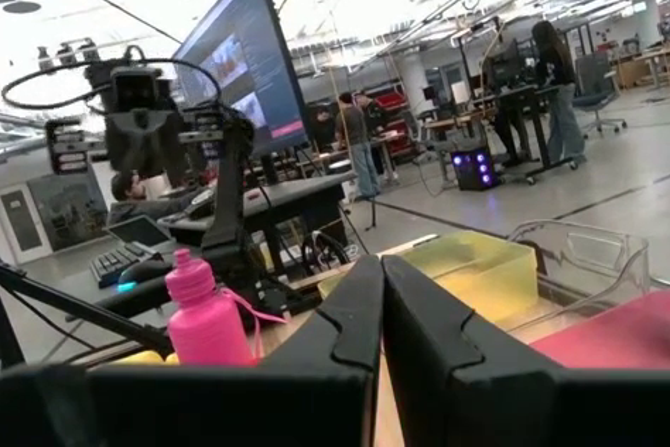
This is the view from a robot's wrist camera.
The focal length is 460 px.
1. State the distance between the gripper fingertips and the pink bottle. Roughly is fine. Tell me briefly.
From the end effector fingertips to the pink bottle it is 15 inches.
